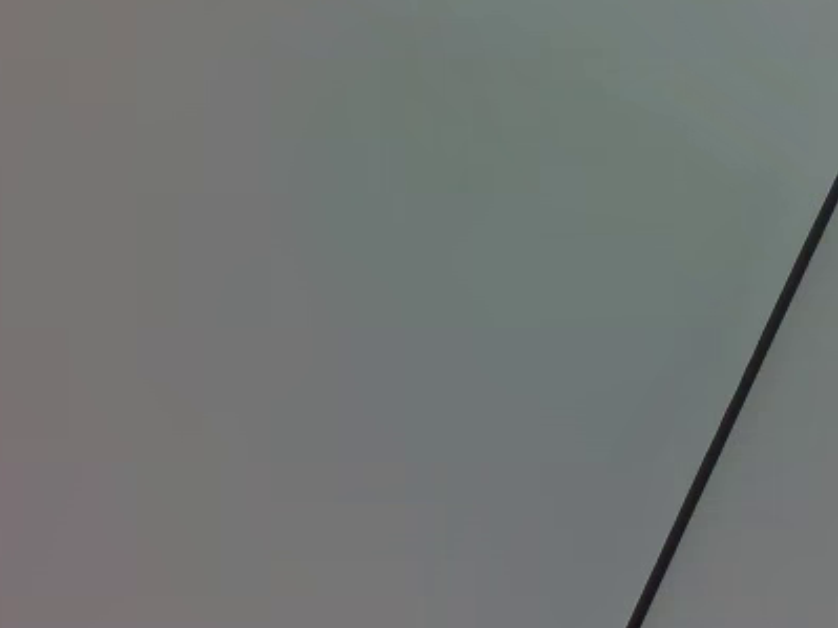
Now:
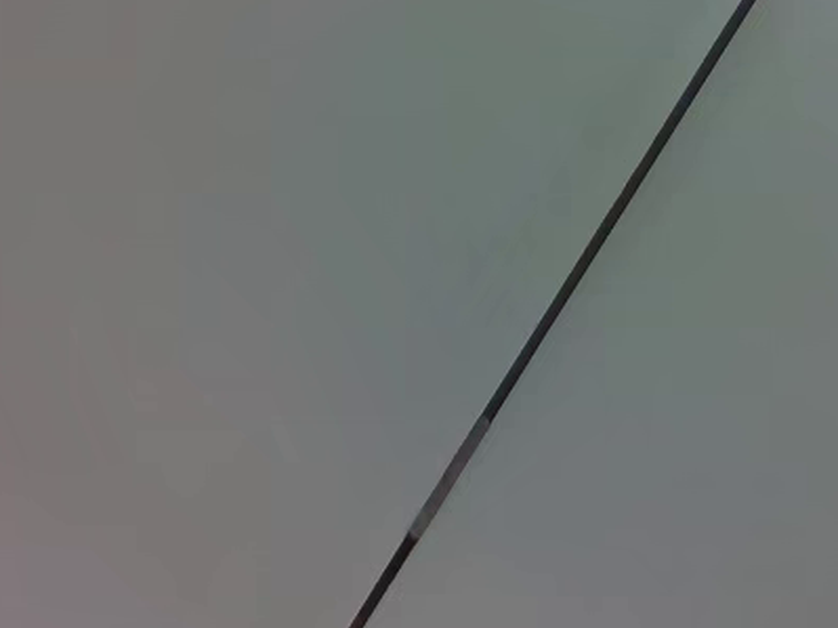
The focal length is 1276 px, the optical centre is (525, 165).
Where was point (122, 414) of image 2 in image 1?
out of view
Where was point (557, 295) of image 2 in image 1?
[662, 551]
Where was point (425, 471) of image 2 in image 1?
out of view
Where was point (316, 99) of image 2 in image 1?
[389, 364]
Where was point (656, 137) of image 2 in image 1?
[747, 369]
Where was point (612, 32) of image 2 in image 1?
[688, 263]
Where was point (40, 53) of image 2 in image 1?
[105, 344]
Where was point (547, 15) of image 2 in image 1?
[619, 252]
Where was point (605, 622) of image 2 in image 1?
out of view
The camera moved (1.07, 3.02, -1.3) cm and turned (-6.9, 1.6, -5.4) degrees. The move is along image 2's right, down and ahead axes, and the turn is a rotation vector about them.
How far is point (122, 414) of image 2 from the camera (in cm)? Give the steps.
In image 1: out of view, so can't triangulate
Depth ≈ 40.5 cm
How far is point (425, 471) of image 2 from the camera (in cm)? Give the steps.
In image 1: out of view, so can't triangulate
Depth ≈ 41.3 cm
